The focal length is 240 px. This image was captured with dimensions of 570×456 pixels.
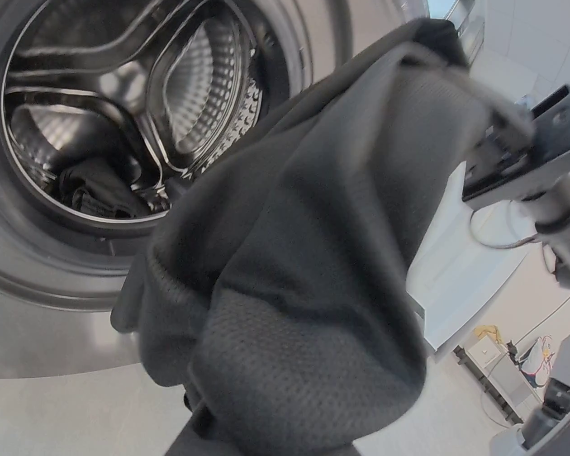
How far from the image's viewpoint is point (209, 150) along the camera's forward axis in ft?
1.75

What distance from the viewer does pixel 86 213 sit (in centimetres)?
25.0

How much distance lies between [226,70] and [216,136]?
0.506ft

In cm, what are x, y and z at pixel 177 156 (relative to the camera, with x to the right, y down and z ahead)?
(-25.2, -17.0, 50.6)

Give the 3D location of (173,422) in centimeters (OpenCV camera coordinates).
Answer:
(-21.1, 39.4, 35.2)

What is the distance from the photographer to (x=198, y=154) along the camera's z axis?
1.757 ft

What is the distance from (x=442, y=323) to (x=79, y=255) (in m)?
1.96

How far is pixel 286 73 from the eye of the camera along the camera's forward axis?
21.5 cm

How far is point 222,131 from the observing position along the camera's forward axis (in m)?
0.51

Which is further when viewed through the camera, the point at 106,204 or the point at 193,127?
the point at 193,127

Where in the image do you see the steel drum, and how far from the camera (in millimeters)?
(121, 90), 320 millimeters

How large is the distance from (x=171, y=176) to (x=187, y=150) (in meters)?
0.07

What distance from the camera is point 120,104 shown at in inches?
13.14

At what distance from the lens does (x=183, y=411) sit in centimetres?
38.5

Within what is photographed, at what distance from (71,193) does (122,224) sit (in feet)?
0.37

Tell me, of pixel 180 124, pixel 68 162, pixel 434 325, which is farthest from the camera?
pixel 434 325

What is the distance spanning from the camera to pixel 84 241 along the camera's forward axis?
0.672 feet

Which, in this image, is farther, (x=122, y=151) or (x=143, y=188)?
(x=143, y=188)
